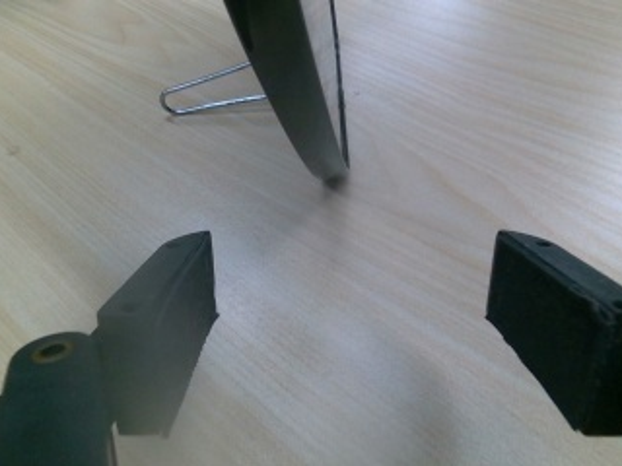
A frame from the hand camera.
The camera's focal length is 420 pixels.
Input: The surface at (86, 53) vs the surface at (269, 133): is the first one nearer the camera? Write 1 for yes and 0 for no.
Output: 0
Input: So how far is the surface at (117, 272) from the surface at (498, 200)? Use meters. Number only.
Output: 0.149
Input: If you measured straight from the surface at (269, 133) to the surface at (86, 53) with a ruler, what would you get? Use meters. Number only.
Output: 0.127
Input: Looking at this photo, would you say the surface at (457, 301) is nearer to the camera than the surface at (595, 367)? Write 1 for yes and 0 for no.
Output: 0
Input: What's the depth to the surface at (117, 272)? Use meters. Number only.
Output: 0.151
Input: What is the distance between the camera and the surface at (413, 280)? Use meters. Number only.
Output: 0.149
